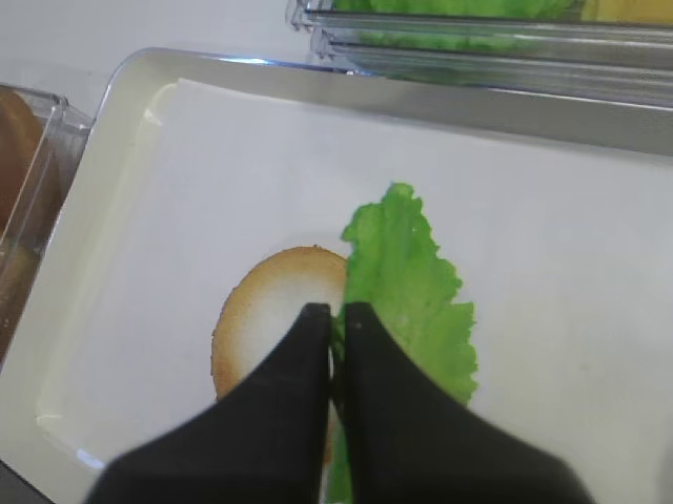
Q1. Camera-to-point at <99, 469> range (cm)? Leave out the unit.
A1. 28.6

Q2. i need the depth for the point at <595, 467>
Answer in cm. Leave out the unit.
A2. 18.9

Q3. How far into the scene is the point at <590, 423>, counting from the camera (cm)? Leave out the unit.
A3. 19.3

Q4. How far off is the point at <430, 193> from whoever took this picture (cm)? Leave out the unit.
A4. 23.9

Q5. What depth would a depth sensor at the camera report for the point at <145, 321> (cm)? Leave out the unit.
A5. 29.6

